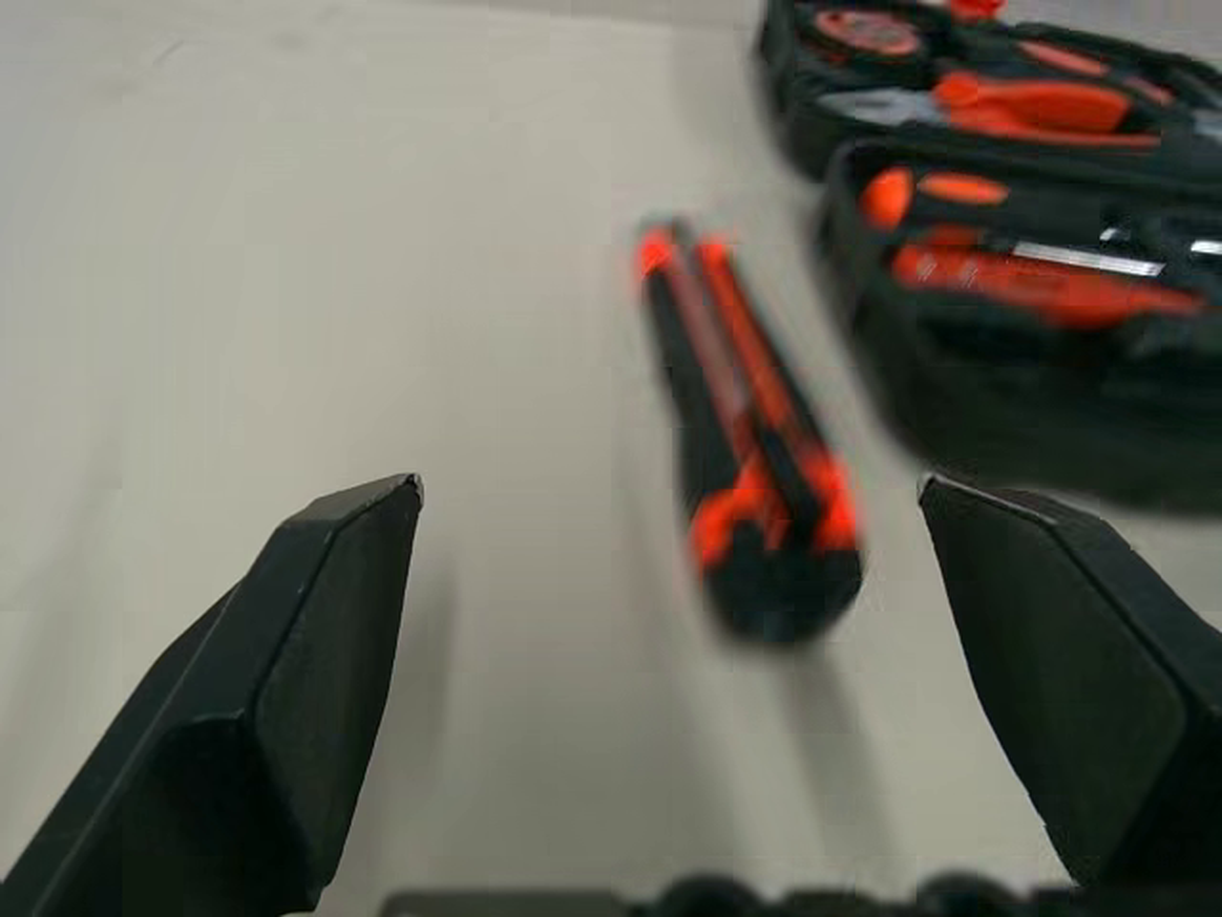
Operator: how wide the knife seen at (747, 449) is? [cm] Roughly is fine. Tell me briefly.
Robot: Best guess: 3 cm.
